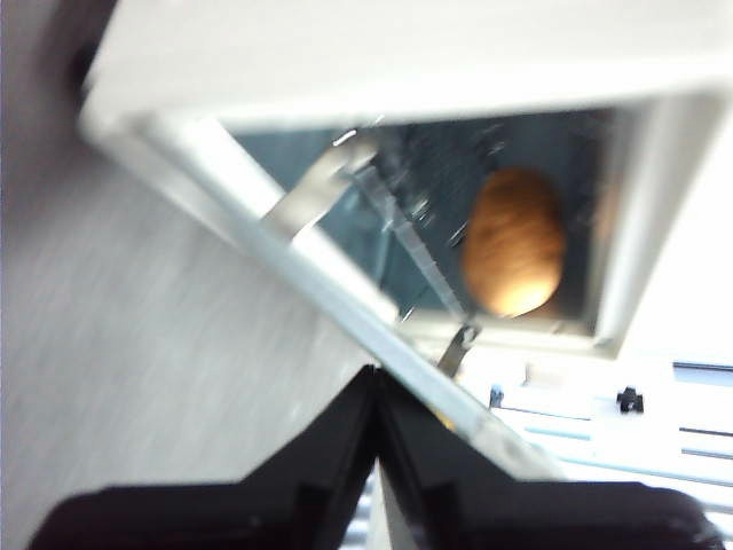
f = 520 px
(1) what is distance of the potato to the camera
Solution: 29.1 cm
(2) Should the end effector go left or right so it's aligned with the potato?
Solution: right
